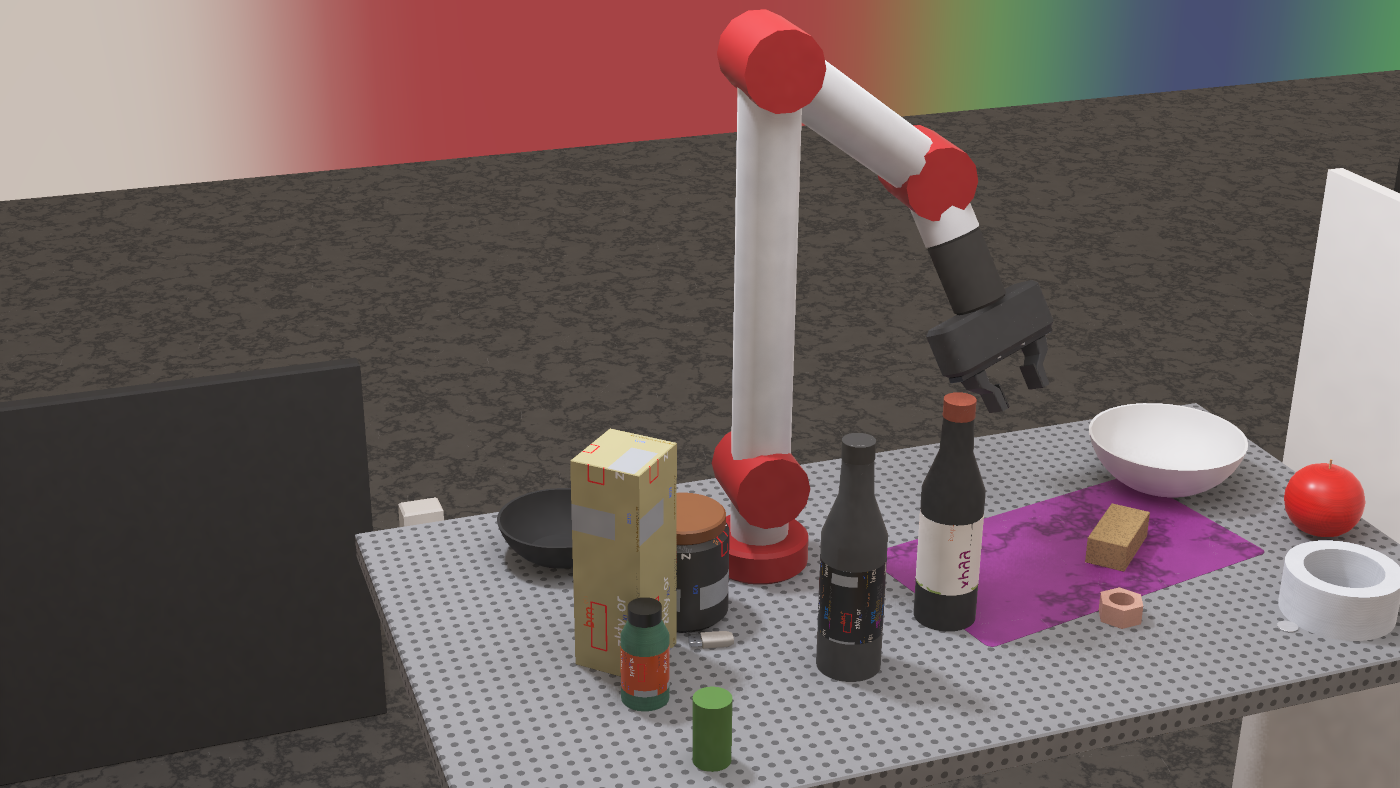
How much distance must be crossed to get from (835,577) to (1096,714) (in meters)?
0.262

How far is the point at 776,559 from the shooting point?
179.9 cm

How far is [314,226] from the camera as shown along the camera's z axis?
18.274 feet

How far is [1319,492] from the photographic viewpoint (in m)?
1.871

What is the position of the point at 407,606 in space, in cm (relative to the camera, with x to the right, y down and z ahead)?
(-28.6, 20.8, 177.0)

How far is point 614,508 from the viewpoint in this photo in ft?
5.211

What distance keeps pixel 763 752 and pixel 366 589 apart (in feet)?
5.411

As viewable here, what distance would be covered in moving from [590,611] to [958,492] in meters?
0.356

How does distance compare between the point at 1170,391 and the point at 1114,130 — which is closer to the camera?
the point at 1170,391

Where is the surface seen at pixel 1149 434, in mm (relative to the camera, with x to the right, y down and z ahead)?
(515, 46, 2075)

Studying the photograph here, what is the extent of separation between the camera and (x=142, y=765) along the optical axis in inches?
120.21

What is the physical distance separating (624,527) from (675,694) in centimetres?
16.6

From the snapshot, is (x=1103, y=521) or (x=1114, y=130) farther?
(x=1114, y=130)

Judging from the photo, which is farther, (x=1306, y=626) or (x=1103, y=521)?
(x=1103, y=521)

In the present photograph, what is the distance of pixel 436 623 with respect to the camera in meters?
1.741

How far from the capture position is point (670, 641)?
5.564 feet

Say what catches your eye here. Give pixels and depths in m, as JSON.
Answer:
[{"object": "nut", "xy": [1120, 608], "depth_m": 1.735}]

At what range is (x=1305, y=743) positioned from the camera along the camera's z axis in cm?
235.5
